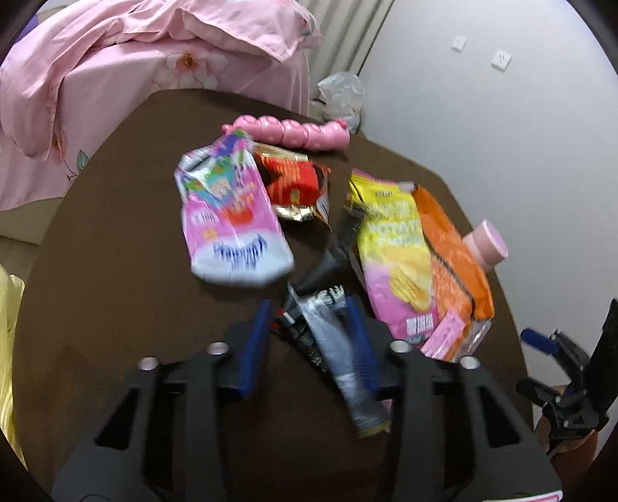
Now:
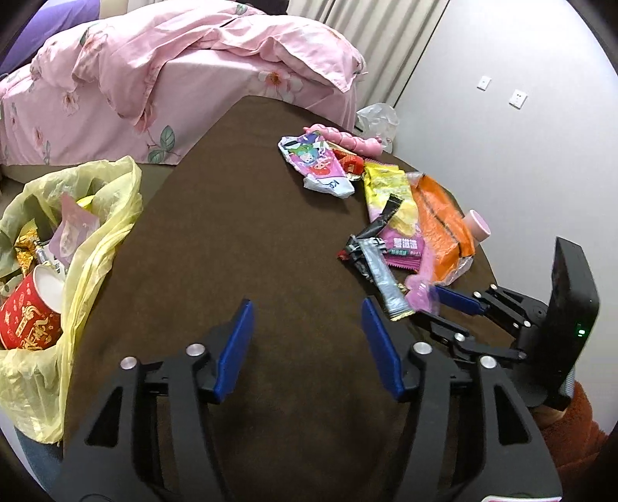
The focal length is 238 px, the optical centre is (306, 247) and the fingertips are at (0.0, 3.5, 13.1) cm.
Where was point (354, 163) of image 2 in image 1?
[299, 186]
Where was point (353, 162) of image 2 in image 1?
[297, 186]
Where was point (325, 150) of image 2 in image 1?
[246, 169]
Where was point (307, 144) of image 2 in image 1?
[224, 158]
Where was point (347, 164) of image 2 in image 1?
[287, 190]
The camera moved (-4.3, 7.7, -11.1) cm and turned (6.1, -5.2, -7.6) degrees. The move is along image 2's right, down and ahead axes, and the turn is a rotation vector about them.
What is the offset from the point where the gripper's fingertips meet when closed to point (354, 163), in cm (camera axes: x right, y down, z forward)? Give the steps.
In image 1: (299, 186)
Lens distortion: too large to triangulate
Depth by eye ~ 26.7 cm
Right of the camera ~ 5.7 cm
Down from the camera ~ -10.0 cm
From the fingertips = (right, down, depth) - fingertips = (5.7, -10.0, 26.7) - (0.0, 3.5, 13.1) = (5.7, -13.5, 13.6) cm
Would the fingertips close on that exact spot? no
